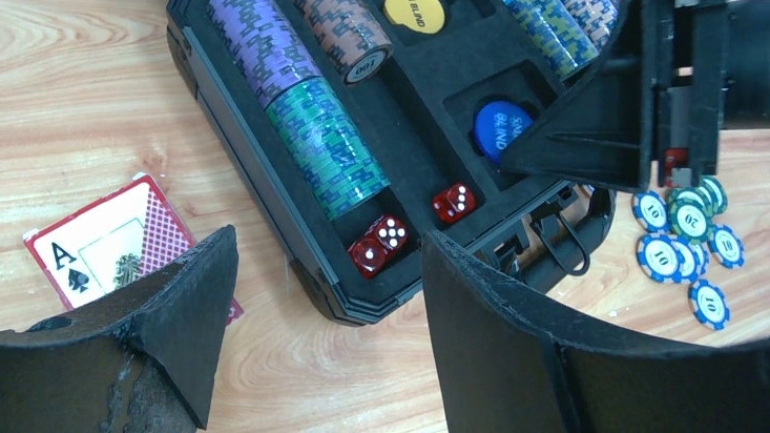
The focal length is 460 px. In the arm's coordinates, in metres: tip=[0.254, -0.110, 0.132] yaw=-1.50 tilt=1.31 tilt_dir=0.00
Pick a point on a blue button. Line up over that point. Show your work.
Blue button: pixel (502, 118)
Spot straight below the gripper: (266, 298)
Offset right in the picture ≈ 0.143 m
Offset up in the picture ≈ 0.119 m
Picture right, in the arm's axes = (cos(yaw), sin(yaw)) = (cos(-1.50), sin(-1.50)) = (0.071, -0.997)
Picture up, in the arm's axes = (-sin(yaw), cos(yaw)) = (0.997, 0.071)
Move = offset right × picture right + offset up × picture up = 0.143 × (0.071, -0.997) + 0.119 × (0.997, 0.071) = (0.129, -0.134) m
Target = tip + move = (0.254, -0.110) + (0.129, -0.134) = (0.383, -0.244) m
Length of the move = √(0.129² + (-0.134)²) = 0.186 m
Lined up already (within 0.02 m)? 0.186 ≥ 0.02, so no
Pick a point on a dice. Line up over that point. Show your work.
Dice: pixel (453, 202)
Spot straight below the gripper: (266, 298)
Offset right in the picture ≈ 0.097 m
Offset up in the picture ≈ 0.053 m
Picture right, in the arm's axes = (cos(yaw), sin(yaw)) = (cos(-1.50), sin(-1.50)) = (0.071, -0.997)
Picture up, in the arm's axes = (-sin(yaw), cos(yaw)) = (0.997, 0.071)
Move = offset right × picture right + offset up × picture up = 0.097 × (0.071, -0.997) + 0.053 × (0.997, 0.071) = (0.060, -0.093) m
Target = tip + move = (0.254, -0.110) + (0.060, -0.093) = (0.314, -0.203) m
Length of the move = √(0.060² + (-0.093)²) = 0.111 m
Lined up already (within 0.02 m)? 0.111 ≥ 0.02, so no
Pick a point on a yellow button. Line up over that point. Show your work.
Yellow button: pixel (412, 9)
Spot straight below the gripper: (266, 298)
Offset right in the picture ≈ 0.083 m
Offset up in the picture ≈ 0.201 m
Picture right, in the arm's axes = (cos(yaw), sin(yaw)) = (cos(-1.50), sin(-1.50)) = (0.071, -0.997)
Picture up, in the arm's axes = (-sin(yaw), cos(yaw)) = (0.997, 0.071)
Move = offset right × picture right + offset up × picture up = 0.083 × (0.071, -0.997) + 0.201 × (0.997, 0.071) = (0.206, -0.068) m
Target = tip + move = (0.254, -0.110) + (0.206, -0.068) = (0.460, -0.178) m
Length of the move = √(0.206² + (-0.068)²) = 0.217 m
Lined up already (within 0.02 m)? 0.217 ≥ 0.02, so no
